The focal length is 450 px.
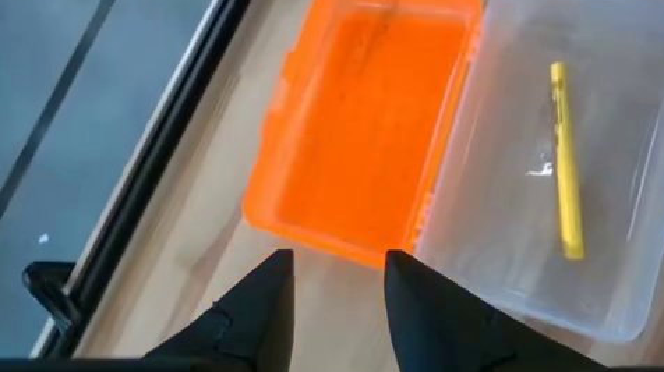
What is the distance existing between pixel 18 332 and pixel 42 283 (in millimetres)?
1424

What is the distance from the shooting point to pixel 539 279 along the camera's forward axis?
30.7 centimetres

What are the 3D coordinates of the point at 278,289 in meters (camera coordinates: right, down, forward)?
(-0.010, 0.019, 0.082)

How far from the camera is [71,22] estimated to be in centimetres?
176.1

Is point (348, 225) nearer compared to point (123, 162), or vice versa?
point (348, 225)

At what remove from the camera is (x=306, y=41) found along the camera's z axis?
1.222 ft

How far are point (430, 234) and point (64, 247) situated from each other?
60.86 inches

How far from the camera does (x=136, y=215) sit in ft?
1.340

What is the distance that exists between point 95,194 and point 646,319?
62.87 inches

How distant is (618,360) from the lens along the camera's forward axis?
285 millimetres

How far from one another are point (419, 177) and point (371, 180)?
0.036 m

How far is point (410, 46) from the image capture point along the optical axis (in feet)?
1.220

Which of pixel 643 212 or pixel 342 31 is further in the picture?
pixel 342 31

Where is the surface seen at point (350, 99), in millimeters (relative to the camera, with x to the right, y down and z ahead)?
(15, -71, 375)

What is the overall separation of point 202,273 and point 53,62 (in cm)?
178.3

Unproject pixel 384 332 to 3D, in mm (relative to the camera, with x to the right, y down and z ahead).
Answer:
(37, 106, 327)

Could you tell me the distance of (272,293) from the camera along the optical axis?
0.081 m

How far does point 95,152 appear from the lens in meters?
1.562

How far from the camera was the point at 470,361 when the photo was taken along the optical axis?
69 millimetres

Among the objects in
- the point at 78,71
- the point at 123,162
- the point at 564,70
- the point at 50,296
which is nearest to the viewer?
the point at 564,70

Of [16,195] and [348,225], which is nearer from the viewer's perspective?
[348,225]

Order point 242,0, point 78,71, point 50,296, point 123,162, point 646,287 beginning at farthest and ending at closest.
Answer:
point 78,71 → point 123,162 → point 242,0 → point 50,296 → point 646,287

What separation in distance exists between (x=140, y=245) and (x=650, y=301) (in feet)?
1.289
